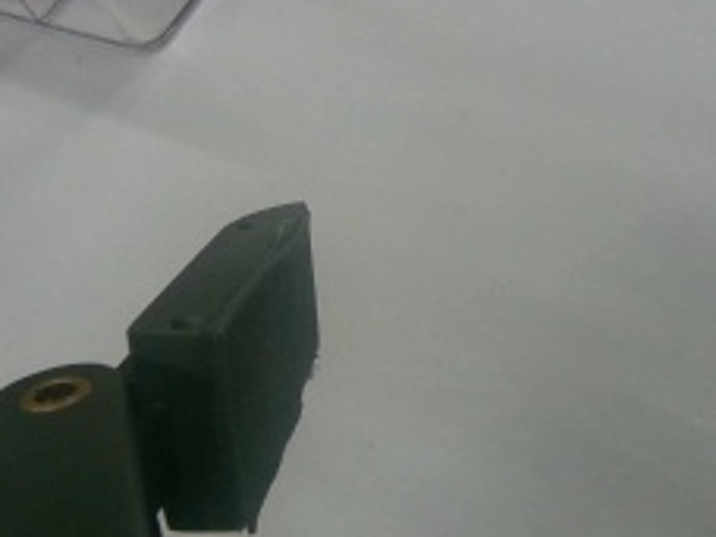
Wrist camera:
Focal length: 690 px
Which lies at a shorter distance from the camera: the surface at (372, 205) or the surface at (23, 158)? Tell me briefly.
The surface at (372, 205) sits closer.
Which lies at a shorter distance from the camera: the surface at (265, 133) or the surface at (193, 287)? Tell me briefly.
The surface at (193, 287) sits closer.
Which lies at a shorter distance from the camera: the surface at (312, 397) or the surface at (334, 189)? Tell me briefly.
The surface at (312, 397) sits closer.
